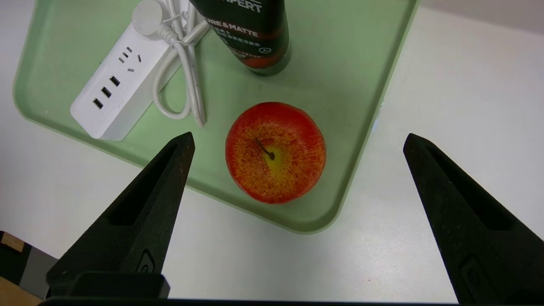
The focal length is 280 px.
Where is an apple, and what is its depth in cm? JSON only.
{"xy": [274, 147], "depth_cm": 19.7}
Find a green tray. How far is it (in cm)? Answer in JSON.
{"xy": [348, 32], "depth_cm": 24.9}
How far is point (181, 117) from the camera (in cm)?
27.8
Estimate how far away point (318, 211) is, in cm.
25.6
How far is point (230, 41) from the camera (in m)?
0.20
